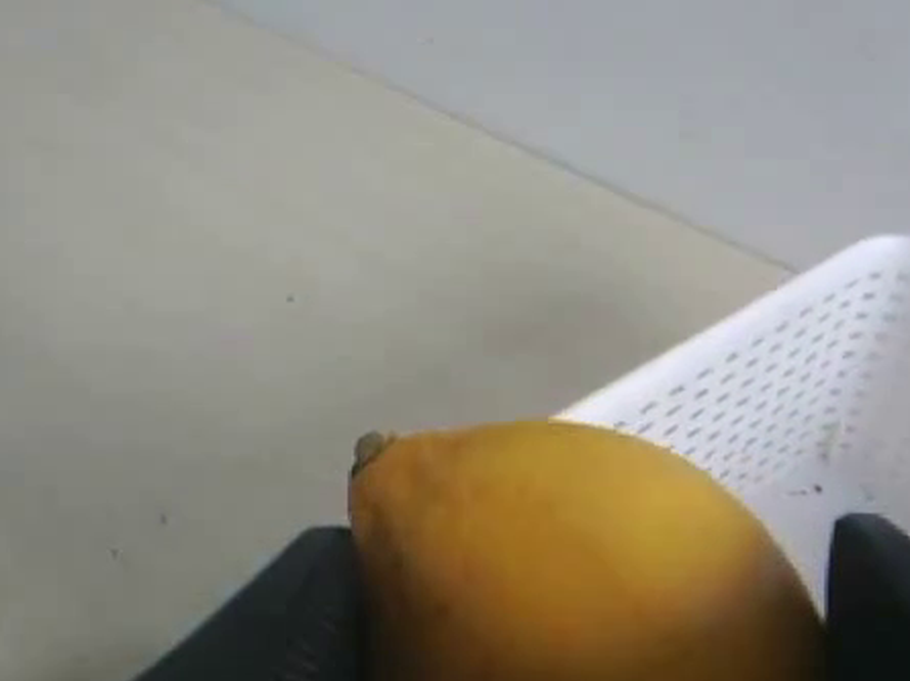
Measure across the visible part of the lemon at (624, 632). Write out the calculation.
Real size ≈ 5.0 cm
Edge pixels: (367, 632), (821, 632)
Size in pixels = 821 − 367 = 454 px
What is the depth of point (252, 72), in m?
0.495
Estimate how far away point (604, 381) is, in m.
0.357
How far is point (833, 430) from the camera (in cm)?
32.5
